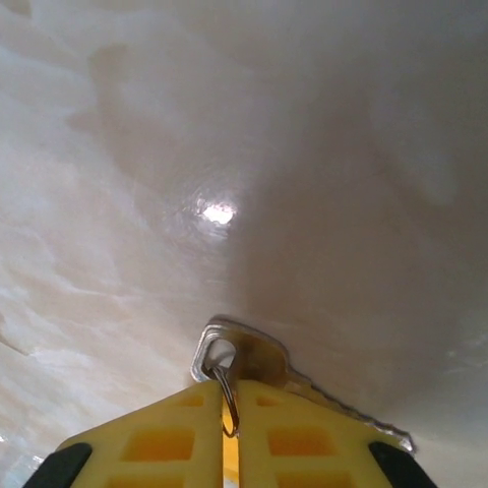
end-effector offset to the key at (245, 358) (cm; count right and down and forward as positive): [0.3, -1.1, 0.1]
